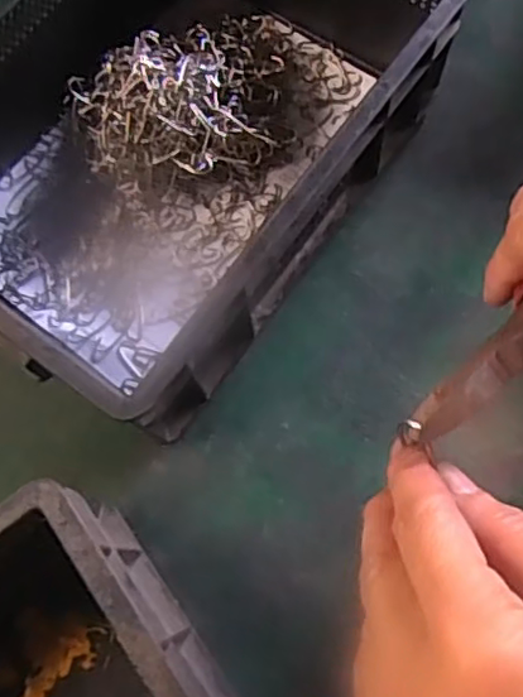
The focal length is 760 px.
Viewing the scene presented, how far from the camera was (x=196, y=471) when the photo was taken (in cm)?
48.9

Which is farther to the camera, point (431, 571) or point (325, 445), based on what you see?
point (325, 445)

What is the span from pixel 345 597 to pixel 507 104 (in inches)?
14.30

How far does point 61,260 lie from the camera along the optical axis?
21.19 inches

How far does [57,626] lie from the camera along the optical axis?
46.2cm

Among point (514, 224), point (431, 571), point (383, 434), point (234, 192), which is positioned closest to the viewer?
point (431, 571)

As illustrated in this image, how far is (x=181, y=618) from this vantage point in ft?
1.490

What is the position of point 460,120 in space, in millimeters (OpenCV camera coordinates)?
(147, -168, 540)

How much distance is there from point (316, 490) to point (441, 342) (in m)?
0.127

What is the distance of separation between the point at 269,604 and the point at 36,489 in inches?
6.87

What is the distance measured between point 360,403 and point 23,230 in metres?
0.270

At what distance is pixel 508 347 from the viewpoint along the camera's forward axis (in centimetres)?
22.1

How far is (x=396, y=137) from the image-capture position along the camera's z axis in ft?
1.755

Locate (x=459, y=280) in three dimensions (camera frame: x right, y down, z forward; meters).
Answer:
(0.136, -0.047, 0.514)

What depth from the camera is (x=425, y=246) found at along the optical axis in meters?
0.522

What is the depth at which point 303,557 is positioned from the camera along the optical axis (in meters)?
0.479

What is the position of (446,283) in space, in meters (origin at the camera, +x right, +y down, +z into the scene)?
(0.127, -0.045, 0.515)

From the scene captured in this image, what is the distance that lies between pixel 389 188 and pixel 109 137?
0.198m

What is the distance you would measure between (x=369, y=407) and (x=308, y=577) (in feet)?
0.362

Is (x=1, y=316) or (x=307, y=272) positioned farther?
(x=307, y=272)

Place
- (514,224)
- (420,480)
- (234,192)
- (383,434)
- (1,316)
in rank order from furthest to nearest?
(234,192) → (383,434) → (1,316) → (514,224) → (420,480)

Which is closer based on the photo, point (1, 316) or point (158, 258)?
point (1, 316)

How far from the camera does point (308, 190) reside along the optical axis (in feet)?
1.376
